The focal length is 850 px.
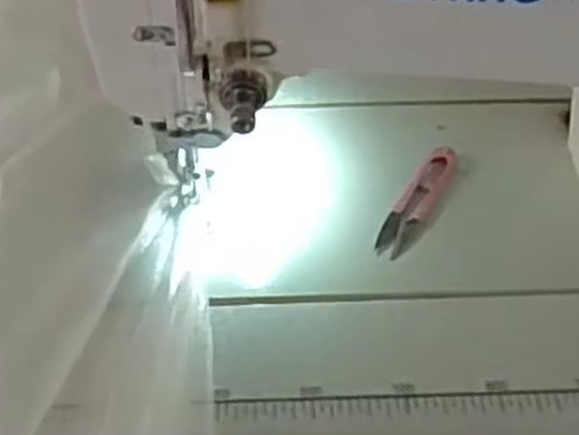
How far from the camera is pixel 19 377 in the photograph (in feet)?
1.355

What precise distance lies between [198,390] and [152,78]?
166 millimetres

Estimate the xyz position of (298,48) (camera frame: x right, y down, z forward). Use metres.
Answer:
(0.005, -0.086, 0.433)

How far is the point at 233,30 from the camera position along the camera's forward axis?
0.423 meters

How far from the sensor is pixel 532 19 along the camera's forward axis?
1.368 feet

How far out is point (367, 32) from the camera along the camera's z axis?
16.76 inches

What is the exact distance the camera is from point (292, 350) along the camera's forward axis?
484 mm

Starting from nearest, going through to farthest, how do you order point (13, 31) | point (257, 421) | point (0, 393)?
point (0, 393) < point (257, 421) < point (13, 31)

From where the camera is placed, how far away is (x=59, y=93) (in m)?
0.601

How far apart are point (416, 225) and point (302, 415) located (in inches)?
6.00

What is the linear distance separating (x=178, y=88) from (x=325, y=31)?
87 millimetres

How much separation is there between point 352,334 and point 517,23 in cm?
19.7

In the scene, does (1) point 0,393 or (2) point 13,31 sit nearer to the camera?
(1) point 0,393

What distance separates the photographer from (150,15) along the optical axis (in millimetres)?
415

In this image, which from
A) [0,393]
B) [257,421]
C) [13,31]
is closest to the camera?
[0,393]

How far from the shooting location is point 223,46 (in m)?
0.429

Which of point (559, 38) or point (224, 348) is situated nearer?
point (559, 38)

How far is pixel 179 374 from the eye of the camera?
447 mm

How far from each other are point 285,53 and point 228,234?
0.571ft

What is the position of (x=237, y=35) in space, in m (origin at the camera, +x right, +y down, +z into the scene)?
(-0.026, -0.091, 0.425)

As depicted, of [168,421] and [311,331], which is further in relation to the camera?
[311,331]

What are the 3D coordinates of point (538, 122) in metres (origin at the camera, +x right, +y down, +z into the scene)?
(0.175, -0.066, 0.601)

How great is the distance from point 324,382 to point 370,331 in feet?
0.170
